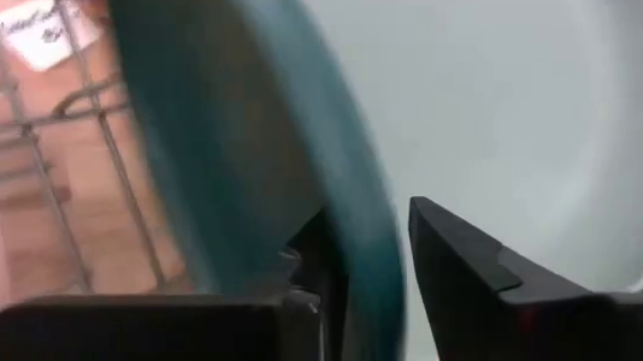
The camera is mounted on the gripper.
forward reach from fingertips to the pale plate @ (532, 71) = 6.4 cm
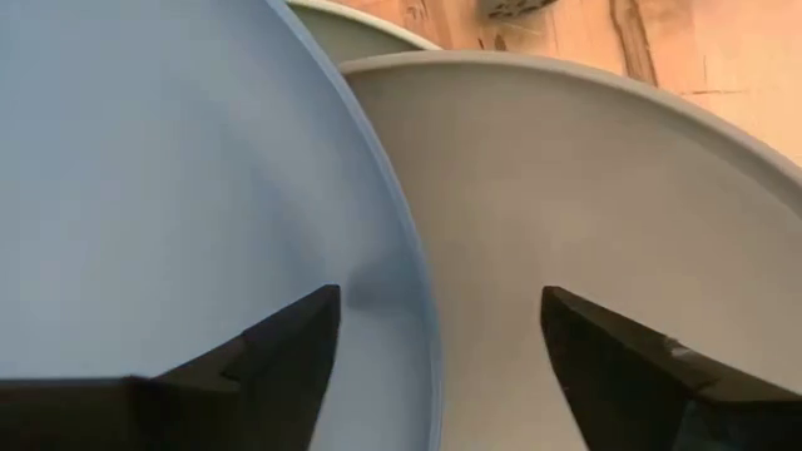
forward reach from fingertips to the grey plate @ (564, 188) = 2.3 cm
